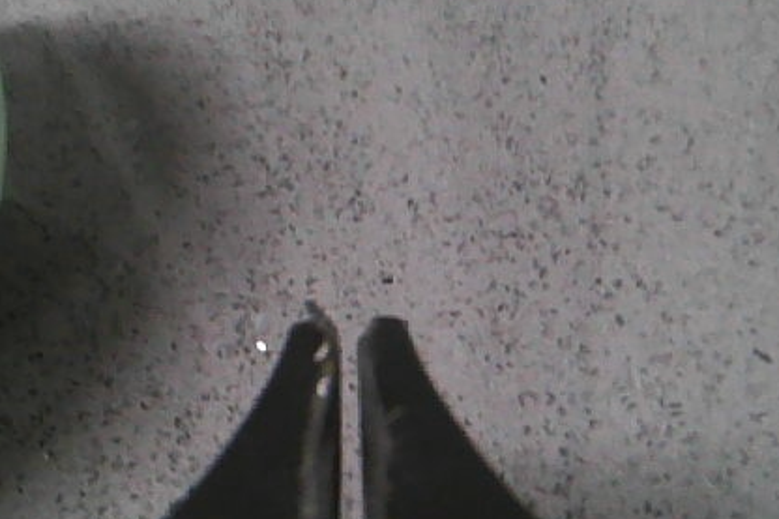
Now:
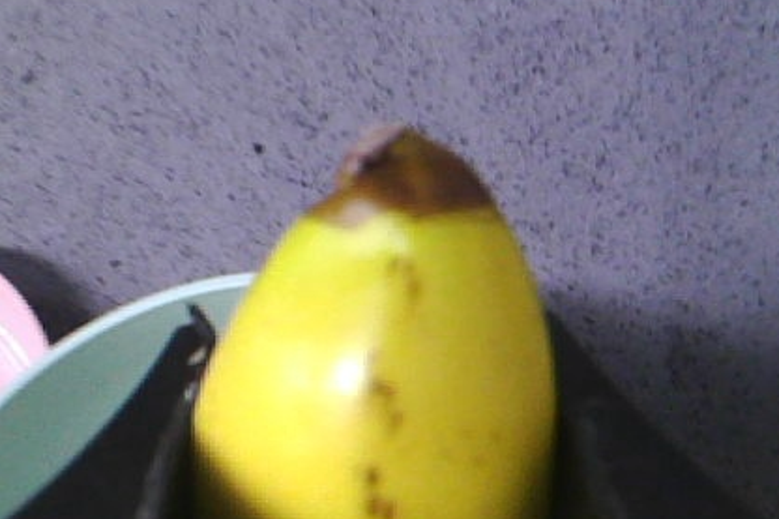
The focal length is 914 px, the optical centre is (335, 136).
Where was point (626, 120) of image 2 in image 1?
out of view
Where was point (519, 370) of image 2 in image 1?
moved
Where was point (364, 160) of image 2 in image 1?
moved
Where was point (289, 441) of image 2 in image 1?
moved
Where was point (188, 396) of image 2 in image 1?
on the gripper
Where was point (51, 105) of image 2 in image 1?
out of view
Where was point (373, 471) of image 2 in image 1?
out of view
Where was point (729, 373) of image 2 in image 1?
[148, 41]
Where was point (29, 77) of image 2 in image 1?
out of view
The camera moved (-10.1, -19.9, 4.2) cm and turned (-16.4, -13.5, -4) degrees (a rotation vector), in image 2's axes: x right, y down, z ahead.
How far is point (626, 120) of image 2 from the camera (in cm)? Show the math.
Same point in image 1: out of view, so can't triangulate
Depth ≈ 32.1 cm
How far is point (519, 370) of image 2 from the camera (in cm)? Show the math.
Same point in image 1: it moved, so can't triangulate
Depth ≈ 8.4 cm
